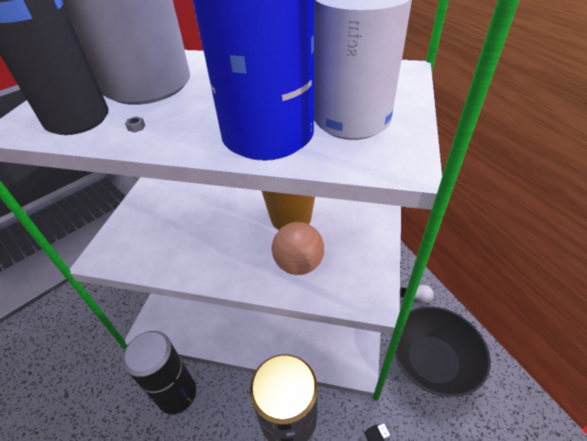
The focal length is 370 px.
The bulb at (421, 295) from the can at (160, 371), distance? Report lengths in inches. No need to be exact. 15
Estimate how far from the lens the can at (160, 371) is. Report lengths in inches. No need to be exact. 16
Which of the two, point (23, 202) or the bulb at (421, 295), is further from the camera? point (23, 202)
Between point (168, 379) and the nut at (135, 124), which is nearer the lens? nut at (135, 124)
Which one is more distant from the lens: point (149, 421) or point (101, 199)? point (101, 199)
